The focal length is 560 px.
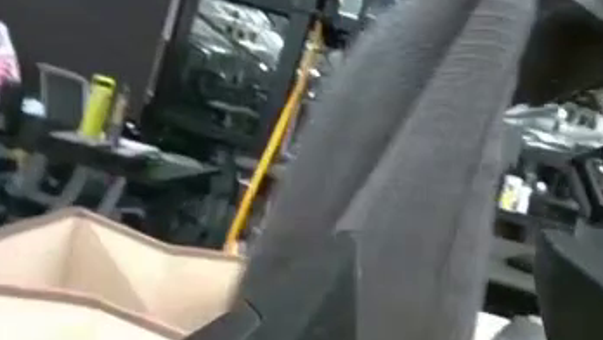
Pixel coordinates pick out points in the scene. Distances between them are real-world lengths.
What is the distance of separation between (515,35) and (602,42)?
0.063m

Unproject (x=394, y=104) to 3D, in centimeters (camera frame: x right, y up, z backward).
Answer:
(2.9, 2.0, -17.0)

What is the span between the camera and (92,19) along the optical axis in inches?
141.87

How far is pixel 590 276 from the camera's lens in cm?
7.6

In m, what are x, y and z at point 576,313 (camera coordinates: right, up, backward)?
(0.042, -0.022, -0.080)

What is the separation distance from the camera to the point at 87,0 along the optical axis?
3607 millimetres

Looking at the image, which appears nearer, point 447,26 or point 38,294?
point 447,26

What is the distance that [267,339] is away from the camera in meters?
0.065

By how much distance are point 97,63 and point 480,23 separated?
3725 mm

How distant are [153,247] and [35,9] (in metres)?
3.466

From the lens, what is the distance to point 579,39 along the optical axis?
193 mm

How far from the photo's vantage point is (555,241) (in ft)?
0.303

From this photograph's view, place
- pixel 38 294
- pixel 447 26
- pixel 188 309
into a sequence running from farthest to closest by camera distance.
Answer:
pixel 188 309
pixel 38 294
pixel 447 26

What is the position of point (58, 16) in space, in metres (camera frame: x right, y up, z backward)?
(-1.467, 0.940, -3.635)

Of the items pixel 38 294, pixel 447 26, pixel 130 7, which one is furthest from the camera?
pixel 130 7

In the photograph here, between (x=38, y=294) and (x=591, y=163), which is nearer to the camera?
(x=591, y=163)

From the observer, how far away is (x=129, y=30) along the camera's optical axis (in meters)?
3.572

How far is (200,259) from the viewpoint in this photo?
27.20 inches

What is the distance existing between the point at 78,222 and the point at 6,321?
0.235 m

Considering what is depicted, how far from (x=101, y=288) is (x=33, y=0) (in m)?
3.486

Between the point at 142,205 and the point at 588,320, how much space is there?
240.9cm

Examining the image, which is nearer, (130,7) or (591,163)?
(591,163)

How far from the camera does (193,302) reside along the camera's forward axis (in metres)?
0.684
